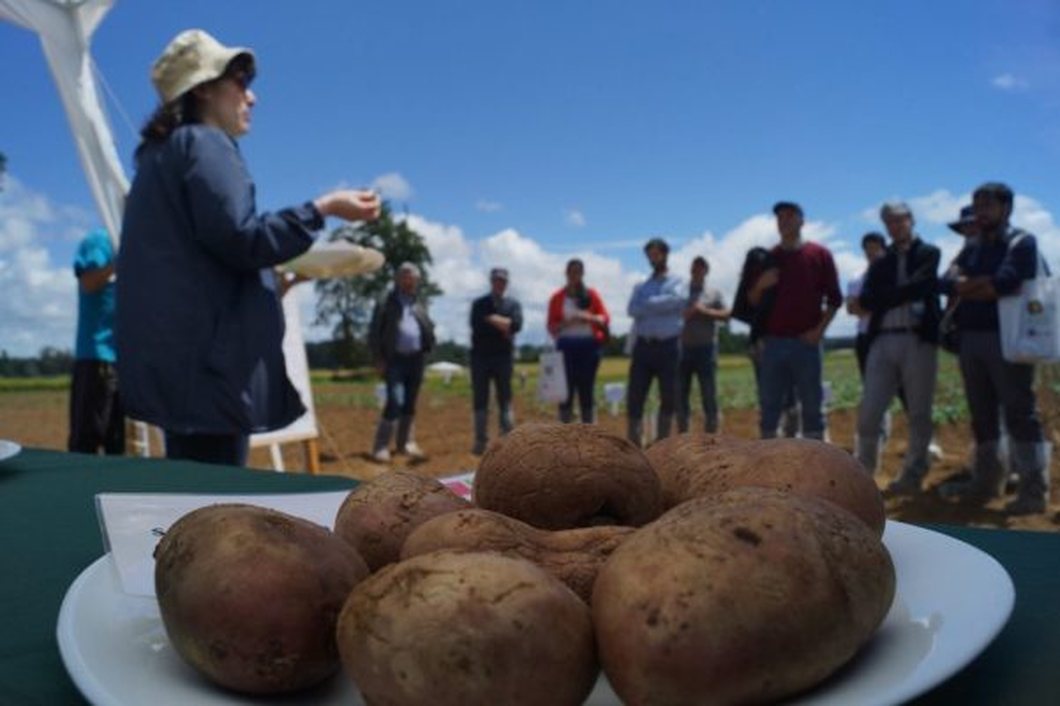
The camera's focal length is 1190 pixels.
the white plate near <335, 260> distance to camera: 10.3 feet
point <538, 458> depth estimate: 3.2 feet
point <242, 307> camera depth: 5.9 feet
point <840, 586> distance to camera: 2.8 feet
